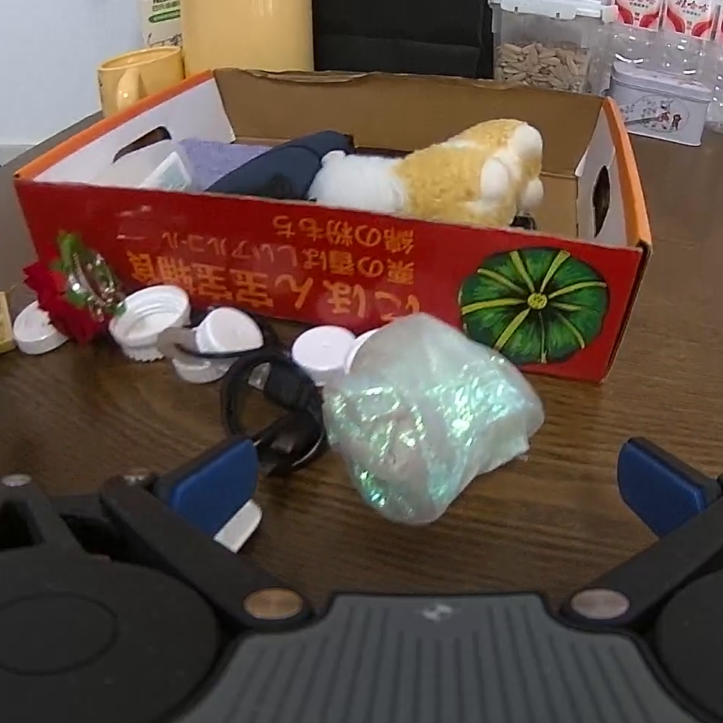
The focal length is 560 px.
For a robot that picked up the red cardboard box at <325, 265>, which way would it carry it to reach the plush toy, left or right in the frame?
right
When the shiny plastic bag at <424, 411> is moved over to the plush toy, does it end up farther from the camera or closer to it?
farther
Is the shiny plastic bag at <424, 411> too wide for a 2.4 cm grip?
yes
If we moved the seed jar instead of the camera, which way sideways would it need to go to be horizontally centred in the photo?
left
